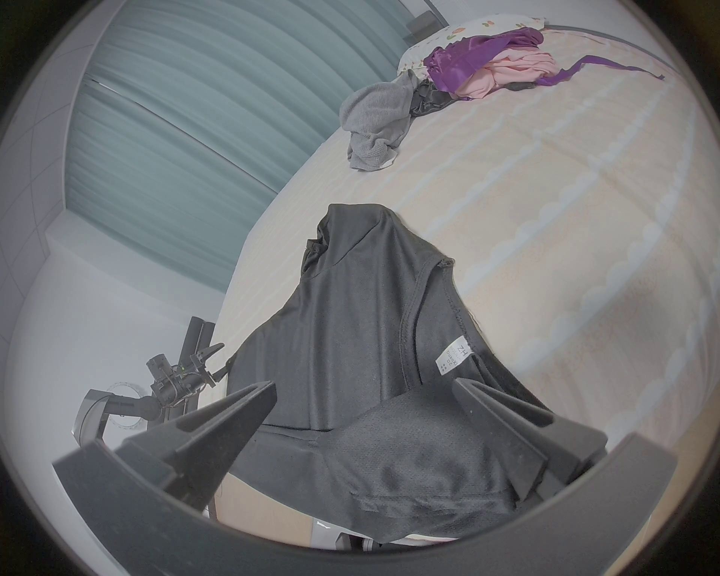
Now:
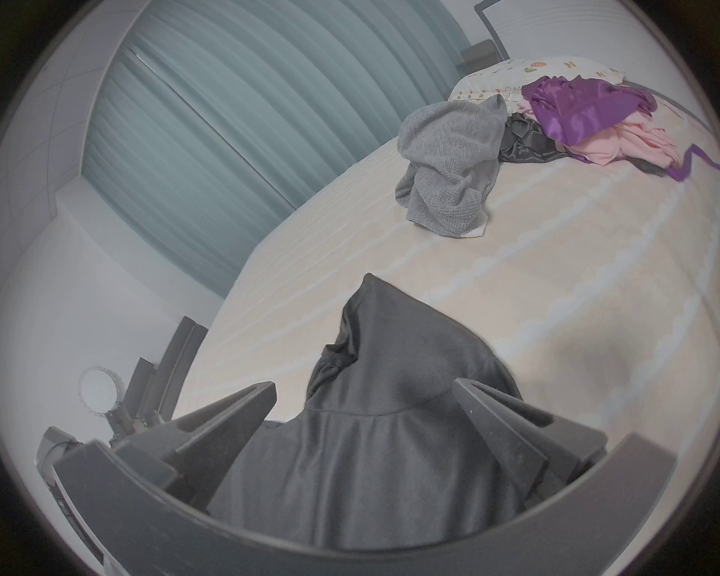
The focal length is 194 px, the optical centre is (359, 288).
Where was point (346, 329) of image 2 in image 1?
[320, 234]
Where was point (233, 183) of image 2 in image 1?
[217, 182]
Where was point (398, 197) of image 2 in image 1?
[350, 158]
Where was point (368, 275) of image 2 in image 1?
[330, 204]
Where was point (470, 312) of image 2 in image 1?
[381, 200]
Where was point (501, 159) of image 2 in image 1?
[412, 115]
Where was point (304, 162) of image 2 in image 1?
[279, 150]
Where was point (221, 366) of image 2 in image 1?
[240, 316]
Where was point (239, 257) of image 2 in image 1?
[234, 250]
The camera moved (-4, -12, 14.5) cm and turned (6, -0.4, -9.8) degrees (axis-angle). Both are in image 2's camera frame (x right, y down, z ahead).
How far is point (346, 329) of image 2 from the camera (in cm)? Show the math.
In image 1: (320, 234)
Lens distortion: small
Corrected for the turn = (320, 234) rotated by (-6, 0.4, 9.8) degrees = (330, 250)
Parallax in y = 250 - 329 = -79 px
Pixels from centre = 250 - 288 = -38 px
Depth = (focal length * move down - pixels from centre * move ahead) / parallax = (194 * (-12) - (-38) * 14.5) / (-79) = (-2328 - (-551)) / (-79) = -1777 / (-79) = 22.5 cm
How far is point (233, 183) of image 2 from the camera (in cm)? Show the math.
In image 1: (217, 182)
Lens distortion: too large to triangulate
Depth by eye ~ 123.7 cm
